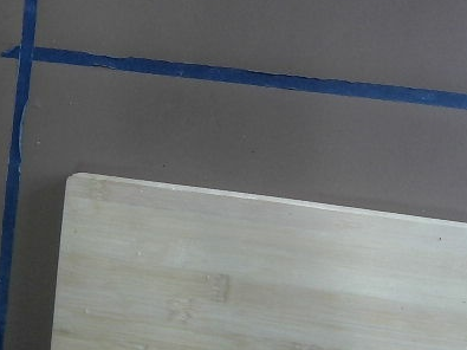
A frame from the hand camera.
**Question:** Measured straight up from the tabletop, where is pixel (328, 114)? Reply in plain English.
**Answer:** It's 0 mm up.

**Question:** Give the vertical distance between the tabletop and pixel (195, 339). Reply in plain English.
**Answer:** Its height is 15 mm.

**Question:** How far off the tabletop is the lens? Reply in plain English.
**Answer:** The camera is at 371 mm.

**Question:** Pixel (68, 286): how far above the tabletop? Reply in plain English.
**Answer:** Its height is 15 mm.

